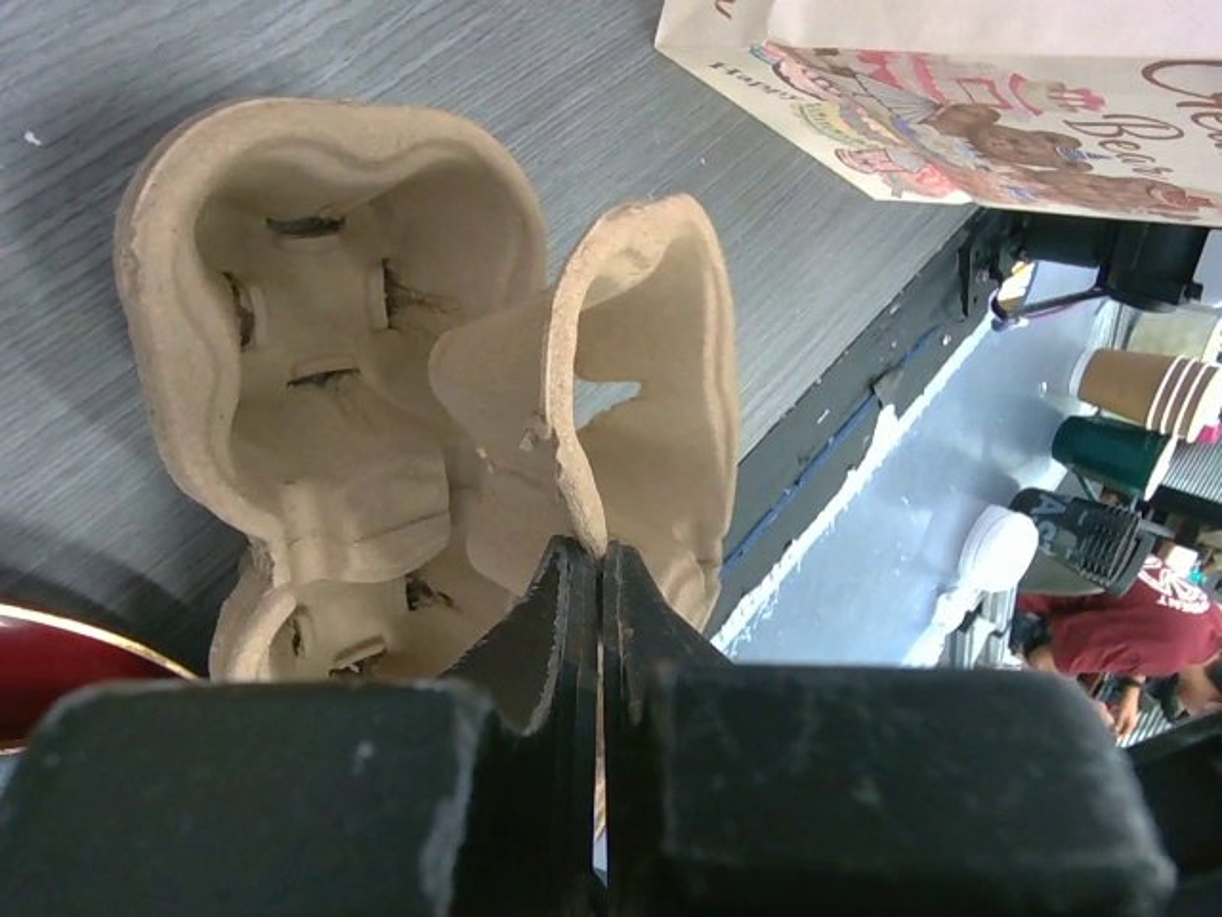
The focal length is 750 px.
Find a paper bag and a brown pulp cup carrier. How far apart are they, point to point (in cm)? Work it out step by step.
Paper bag: pixel (1045, 106), depth ~ 22.6 cm
Brown pulp cup carrier: pixel (363, 362), depth ~ 22.7 cm
Offset in the image plane ~ 22.1 cm
Depth offset = 22.7 - 22.6 = 0.1 cm
Distance = sqrt(offset in the image plane**2 + depth offset**2) = sqrt(22.1**2 + 0.1**2) = 22.1 cm
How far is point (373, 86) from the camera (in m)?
0.220
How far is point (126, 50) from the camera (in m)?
0.177
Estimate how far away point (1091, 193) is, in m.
0.304
